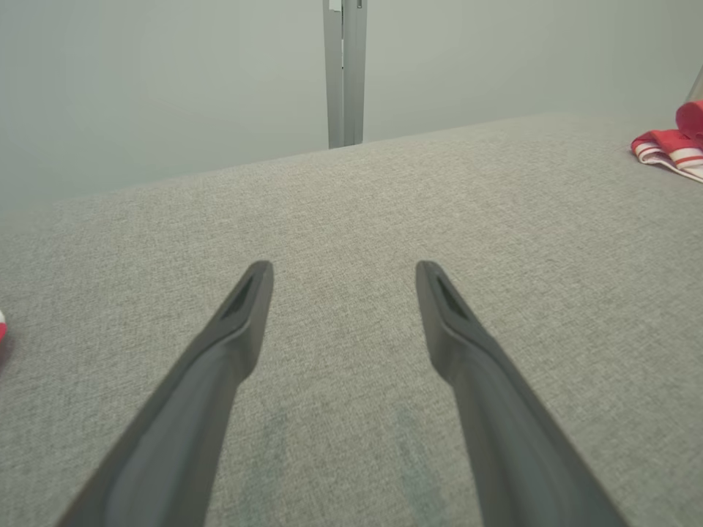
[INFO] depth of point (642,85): 95 cm
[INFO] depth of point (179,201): 27 cm
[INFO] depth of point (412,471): 12 cm
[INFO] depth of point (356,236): 22 cm
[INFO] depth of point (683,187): 29 cm
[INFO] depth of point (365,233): 23 cm
